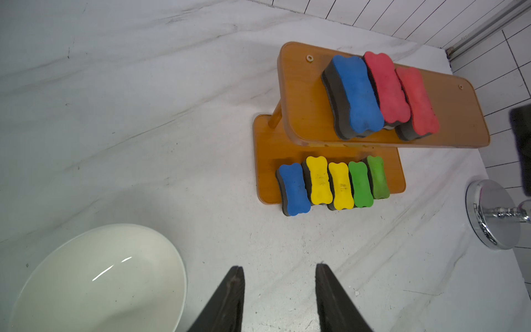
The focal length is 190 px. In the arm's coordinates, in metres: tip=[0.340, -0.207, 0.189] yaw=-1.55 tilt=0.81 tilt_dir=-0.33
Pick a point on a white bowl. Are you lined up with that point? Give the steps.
White bowl: at (109, 282)
Spot straight below the gripper: (231, 242)
Error right in the image ≈ -0.130 m
Error up in the image ≈ -0.035 m
Image right, in the arm's axes = (cos(yaw), sin(yaw)) = (cos(-1.55), sin(-1.55)) = (0.021, -1.000)
Image up, in the arm's axes = (-sin(yaw), cos(yaw)) = (1.000, 0.021)
Move = error right · image right + error up · image up = -0.130 · (0.021, -1.000) + (-0.035) · (1.000, 0.021) = (-0.038, 0.129) m
New position = tip + move = (0.340, -0.207) + (-0.038, 0.129) = (0.302, -0.078) m
Length of the move = √((-0.038)² + 0.129²) = 0.134 m
Lined up (within 0.02 m)? 0.134 ≥ 0.02, so no
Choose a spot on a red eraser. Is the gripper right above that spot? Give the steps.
Red eraser: at (395, 109)
Spot straight below the gripper: (231, 242)
Error right in the image ≈ 0.120 m
Error up in the image ≈ 0.118 m
Image right, in the arm's axes = (cos(yaw), sin(yaw)) = (cos(-1.55), sin(-1.55)) = (0.021, -1.000)
Image up, in the arm's axes = (-sin(yaw), cos(yaw)) = (1.000, 0.021)
Move = error right · image right + error up · image up = 0.120 · (0.021, -1.000) + 0.118 · (1.000, 0.021) = (0.121, -0.118) m
New position = tip + move = (0.340, -0.207) + (0.121, -0.118) = (0.461, -0.325) m
Length of the move = √(0.121² + (-0.118)²) = 0.169 m
Lined up (within 0.02 m)? 0.169 ≥ 0.02, so no
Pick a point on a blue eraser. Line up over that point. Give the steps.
Blue eraser: at (296, 202)
Spot straight below the gripper: (231, 242)
Error right in the image ≈ 0.081 m
Error up in the image ≈ 0.050 m
Image right, in the arm's axes = (cos(yaw), sin(yaw)) = (cos(-1.55), sin(-1.55)) = (0.021, -1.000)
Image up, in the arm's axes = (-sin(yaw), cos(yaw)) = (1.000, 0.021)
Move = error right · image right + error up · image up = 0.081 · (0.021, -1.000) + 0.050 · (1.000, 0.021) = (0.052, -0.080) m
New position = tip + move = (0.340, -0.207) + (0.052, -0.080) = (0.392, -0.287) m
Length of the move = √(0.052² + (-0.080)²) = 0.095 m
Lined up already (within 0.02 m)? 0.095 ≥ 0.02, so no
